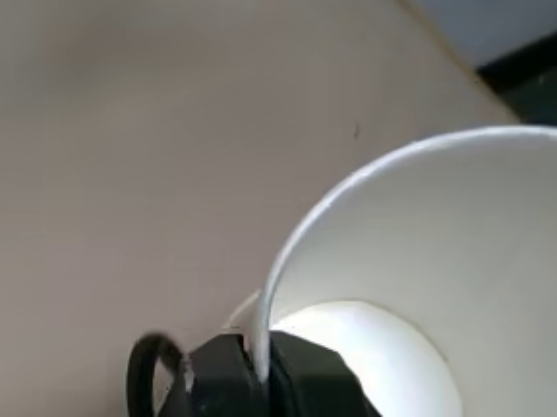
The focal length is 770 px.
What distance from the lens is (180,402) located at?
0.235ft

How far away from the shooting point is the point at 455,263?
130 millimetres

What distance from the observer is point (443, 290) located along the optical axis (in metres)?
0.140

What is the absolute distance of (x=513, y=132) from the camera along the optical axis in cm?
9.3

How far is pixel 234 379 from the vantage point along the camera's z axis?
0.075 metres

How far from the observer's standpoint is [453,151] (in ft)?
0.316

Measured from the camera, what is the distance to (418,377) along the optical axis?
0.156 metres
